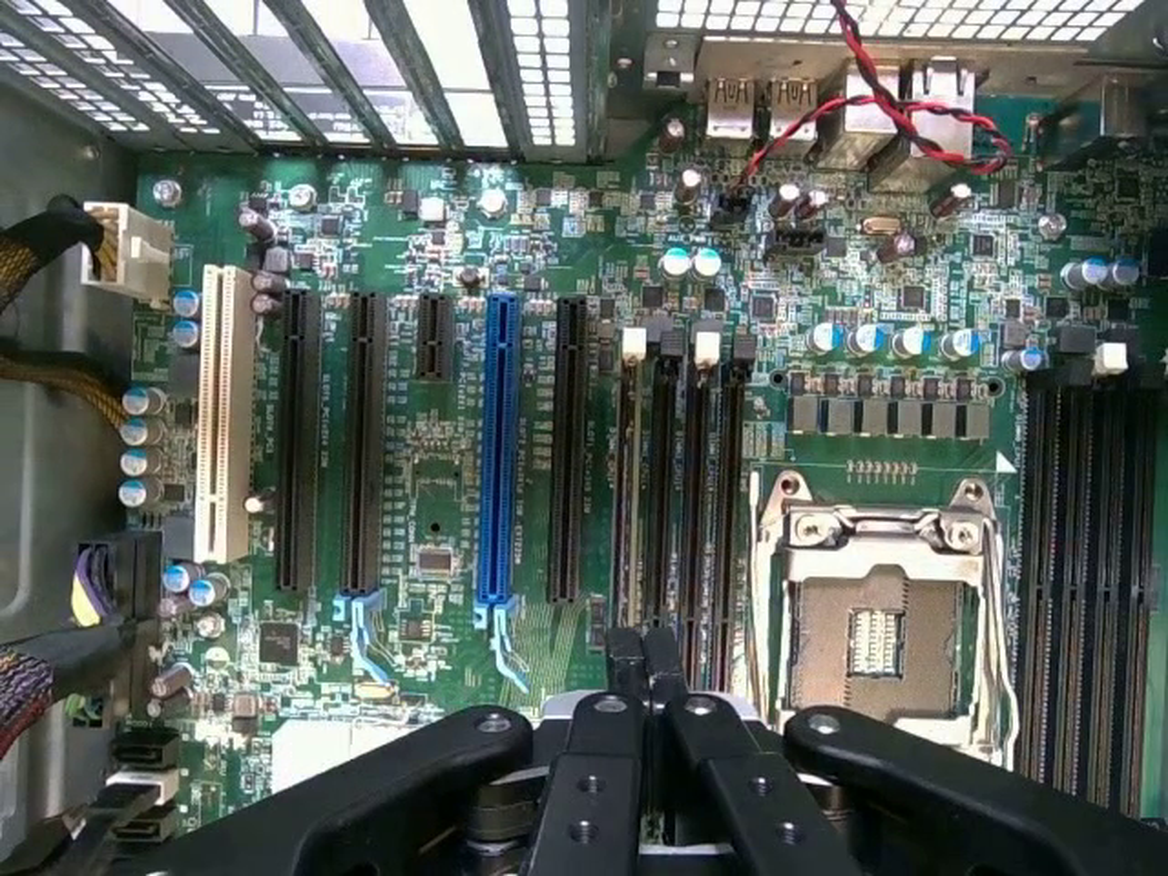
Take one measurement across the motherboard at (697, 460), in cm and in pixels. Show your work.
Actual span ≈ 30.7 cm
Edge pixels: (128, 471), (1151, 453)
Apparent span = √((1151 − 128)² + (471 − 453)²) = 1023 px
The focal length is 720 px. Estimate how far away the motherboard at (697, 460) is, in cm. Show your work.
Depth = focal length × actual span ÷ apparent span = 720 × 30.7 ÷ 1023 = 21.6 cm
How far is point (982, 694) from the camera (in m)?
0.216
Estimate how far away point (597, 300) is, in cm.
21.8
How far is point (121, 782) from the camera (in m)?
0.213
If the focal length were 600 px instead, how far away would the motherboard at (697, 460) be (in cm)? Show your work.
Depth = focal length × actual span ÷ apparent span = 600 × 30.7 ÷ 1023 = 18.0 cm
